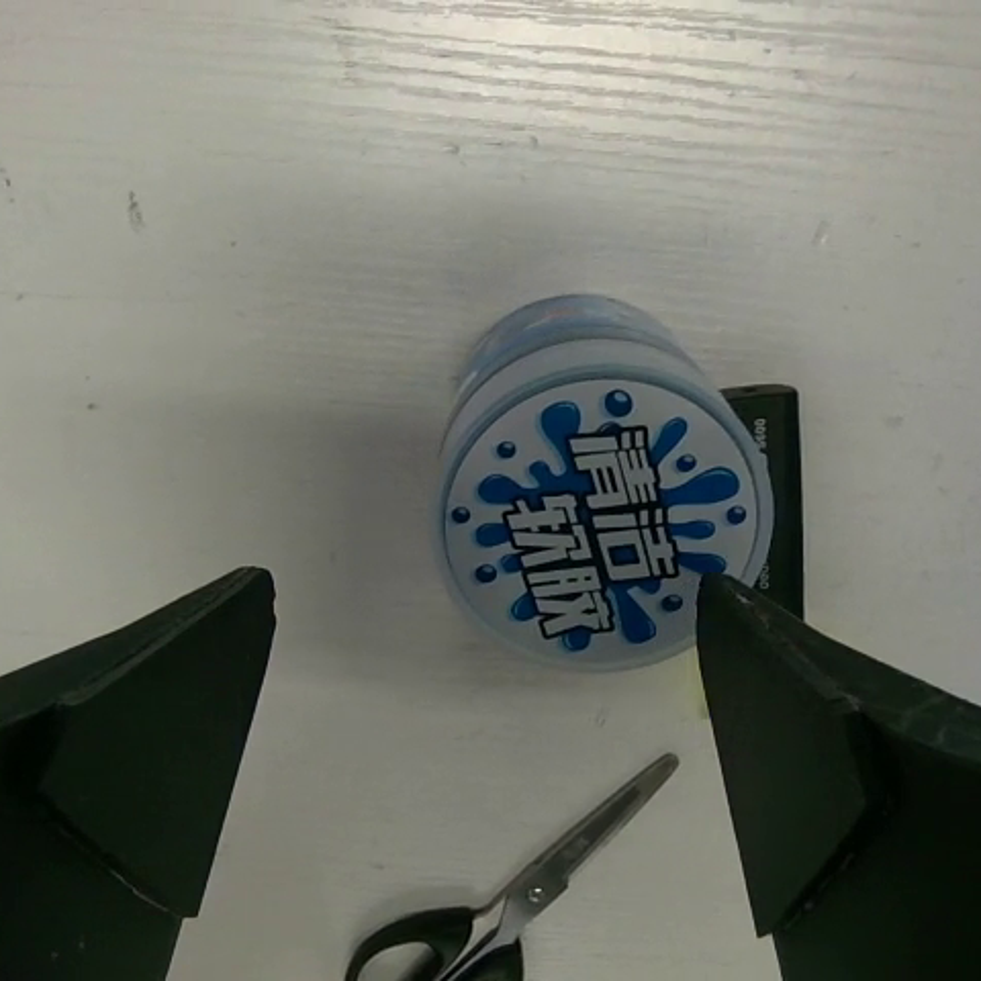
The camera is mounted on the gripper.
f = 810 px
end effector tip to the scissors at pixel 473,945 distance	20 centimeters
